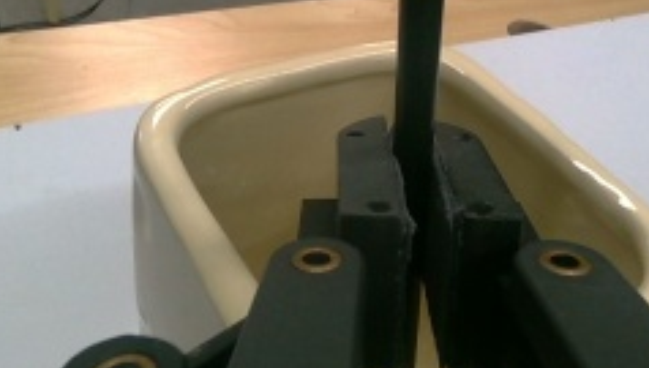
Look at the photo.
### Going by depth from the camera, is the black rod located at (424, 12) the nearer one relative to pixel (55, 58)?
yes

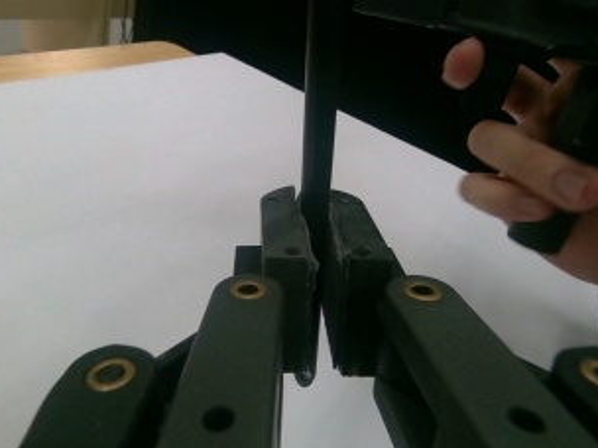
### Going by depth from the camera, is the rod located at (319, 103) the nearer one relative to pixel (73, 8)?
yes

